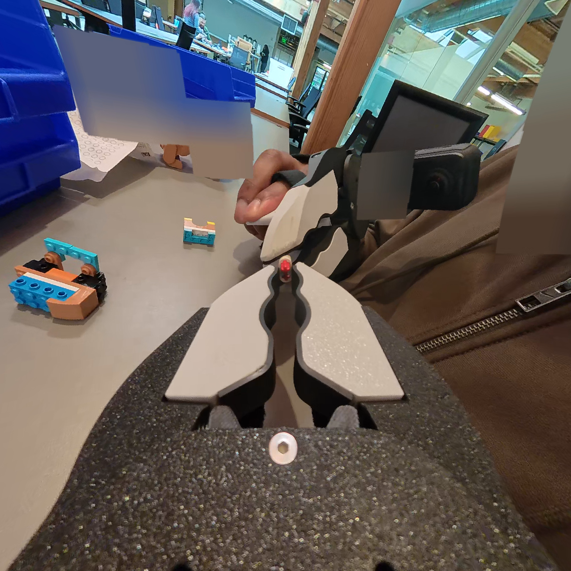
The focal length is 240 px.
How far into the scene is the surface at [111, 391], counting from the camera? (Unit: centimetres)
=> 14.2
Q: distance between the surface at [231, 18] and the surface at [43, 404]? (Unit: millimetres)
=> 7312
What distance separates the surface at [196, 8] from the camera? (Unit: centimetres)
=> 448.9
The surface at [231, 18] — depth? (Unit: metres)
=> 4.866
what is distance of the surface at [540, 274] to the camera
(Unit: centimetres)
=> 15.5
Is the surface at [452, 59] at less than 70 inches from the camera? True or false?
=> False
